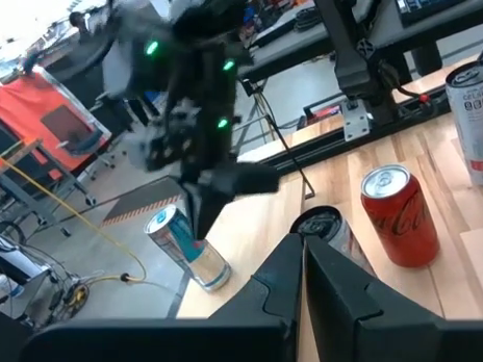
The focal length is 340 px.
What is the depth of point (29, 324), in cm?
264.8
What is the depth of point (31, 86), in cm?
459.0
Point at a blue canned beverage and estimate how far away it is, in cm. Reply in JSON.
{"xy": [168, 229], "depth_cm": 43.5}
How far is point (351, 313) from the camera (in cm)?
6.0
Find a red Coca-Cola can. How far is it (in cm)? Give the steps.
Pixel: (391, 196)
Opposite edges: (374, 227), (427, 207)
Apparent size = sqrt((427 - 374)**2 + (227 - 207)**2) = 57 px
Real size ~ 6.1 cm
Depth = focal length * real size / apparent size = 340 * 6.1 / 57 = 36.4 cm
